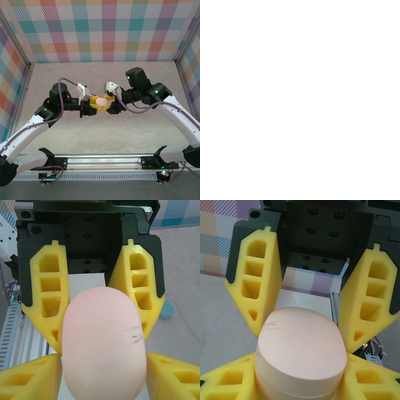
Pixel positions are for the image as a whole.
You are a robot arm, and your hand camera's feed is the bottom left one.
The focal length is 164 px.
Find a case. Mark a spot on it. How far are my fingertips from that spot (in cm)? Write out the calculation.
Where the fingertips would meet: pixel (102, 362), depth ~ 9.3 cm
Case: pixel (102, 337), depth ~ 7.6 cm
Ahead = object depth - fingertip depth = 7.6 - 9.3 = -1.7 cm
Right of the fingertips ~ 0.0 cm
Down from the fingertips ~ -1.8 cm
Distance = sqrt(ahead**2 + right**2 + down**2) = sqrt((-1.7)**2 + 0.0**2 + (-1.8)**2) = 2.5 cm
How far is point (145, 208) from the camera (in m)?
0.115
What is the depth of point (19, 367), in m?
0.074
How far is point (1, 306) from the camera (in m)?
0.492
